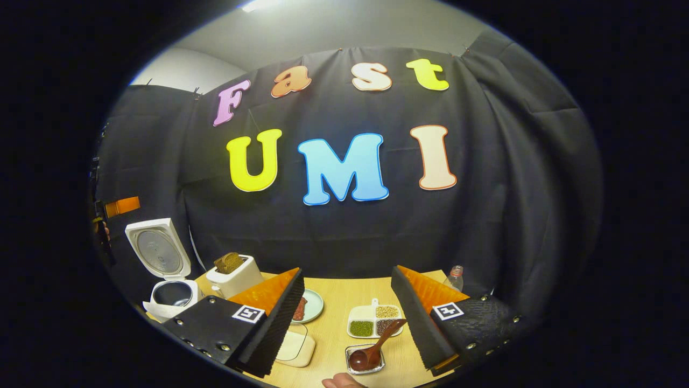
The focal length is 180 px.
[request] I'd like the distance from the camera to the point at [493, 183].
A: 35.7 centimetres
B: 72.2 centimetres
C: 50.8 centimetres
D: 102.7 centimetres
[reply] C
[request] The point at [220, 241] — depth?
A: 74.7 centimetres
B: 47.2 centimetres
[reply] A
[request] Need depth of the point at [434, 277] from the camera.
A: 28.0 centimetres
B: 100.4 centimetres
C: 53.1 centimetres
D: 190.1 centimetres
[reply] C
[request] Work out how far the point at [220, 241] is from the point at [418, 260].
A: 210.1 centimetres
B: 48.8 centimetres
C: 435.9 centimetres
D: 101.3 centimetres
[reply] D
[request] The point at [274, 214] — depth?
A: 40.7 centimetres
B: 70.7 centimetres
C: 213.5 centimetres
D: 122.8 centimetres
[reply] B
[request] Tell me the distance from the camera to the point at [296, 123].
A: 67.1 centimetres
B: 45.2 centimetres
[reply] A
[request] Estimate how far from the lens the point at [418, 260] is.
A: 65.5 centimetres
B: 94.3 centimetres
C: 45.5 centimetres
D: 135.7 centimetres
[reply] A
